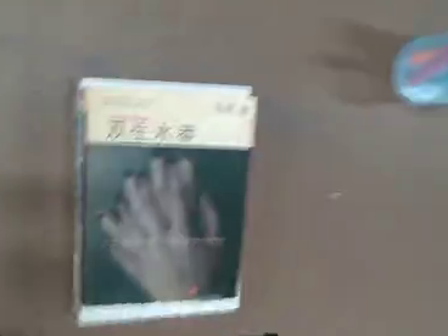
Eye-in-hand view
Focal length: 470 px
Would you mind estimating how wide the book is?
Around 17.2 centimeters, I'd say.
